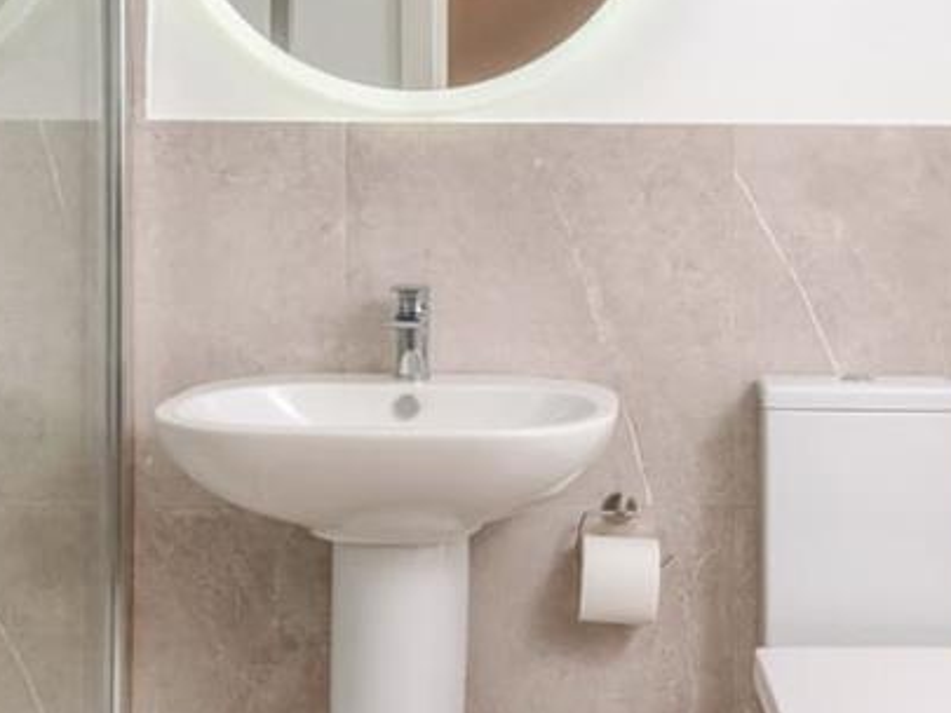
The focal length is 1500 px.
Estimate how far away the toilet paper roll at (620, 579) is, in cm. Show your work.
Endpoints: (620, 534), (620, 627)
True size ≈ 13.1 cm
Size in pixels = 627 − 534 = 93 px
Depth = focal length × true size / size in pixels = 1500 × 13.1 / 93 = 211.3 cm
